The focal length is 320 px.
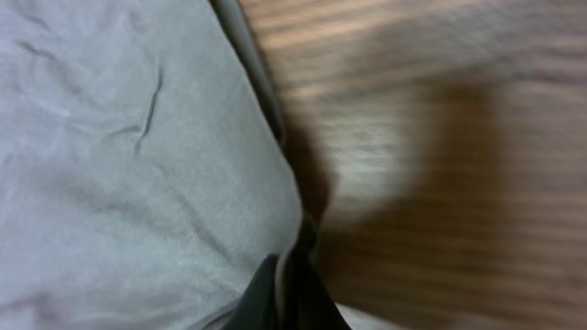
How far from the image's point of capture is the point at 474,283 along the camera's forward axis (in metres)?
0.083

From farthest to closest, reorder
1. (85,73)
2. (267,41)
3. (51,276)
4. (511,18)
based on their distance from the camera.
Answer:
(51,276)
(85,73)
(267,41)
(511,18)

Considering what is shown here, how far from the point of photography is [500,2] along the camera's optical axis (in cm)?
7.4

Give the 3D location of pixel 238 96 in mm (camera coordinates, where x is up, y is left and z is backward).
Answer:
(22, 18, -102)

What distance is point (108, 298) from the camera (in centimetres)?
13.5

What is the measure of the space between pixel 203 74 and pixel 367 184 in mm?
65

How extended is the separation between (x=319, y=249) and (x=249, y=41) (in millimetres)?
68

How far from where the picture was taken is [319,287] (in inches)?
2.86

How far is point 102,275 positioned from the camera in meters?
0.134

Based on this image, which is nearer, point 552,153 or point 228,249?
point 552,153

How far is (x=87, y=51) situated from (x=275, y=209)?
100 mm

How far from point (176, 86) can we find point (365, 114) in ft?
0.219

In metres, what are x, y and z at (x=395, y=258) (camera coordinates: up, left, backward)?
(-0.026, -0.029, -0.090)

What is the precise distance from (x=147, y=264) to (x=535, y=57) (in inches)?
5.51

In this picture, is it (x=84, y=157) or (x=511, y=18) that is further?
(x=84, y=157)

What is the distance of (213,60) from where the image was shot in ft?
0.341

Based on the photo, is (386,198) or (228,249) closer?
(386,198)

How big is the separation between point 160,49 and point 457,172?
104 mm

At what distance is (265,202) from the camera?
0.102m

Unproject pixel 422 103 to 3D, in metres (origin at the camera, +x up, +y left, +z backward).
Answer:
(0.016, -0.033, -0.082)

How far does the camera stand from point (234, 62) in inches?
3.97

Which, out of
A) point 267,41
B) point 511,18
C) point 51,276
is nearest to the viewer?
point 511,18

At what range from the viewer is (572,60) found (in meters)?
0.071
